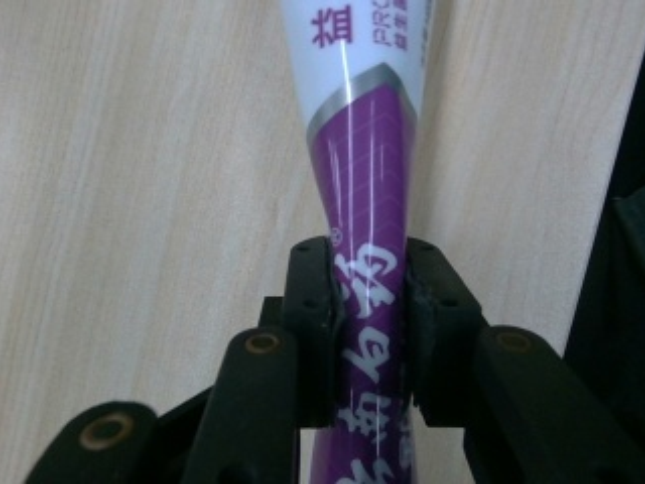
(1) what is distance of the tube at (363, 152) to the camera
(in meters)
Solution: ~0.080 meters
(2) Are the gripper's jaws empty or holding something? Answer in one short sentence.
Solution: The jaws are closed around a purple and white tube.
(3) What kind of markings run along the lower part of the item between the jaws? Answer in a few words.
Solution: White Chinese-style characters
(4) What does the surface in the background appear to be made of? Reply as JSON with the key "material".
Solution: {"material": "wood or wood-effect laminate"}
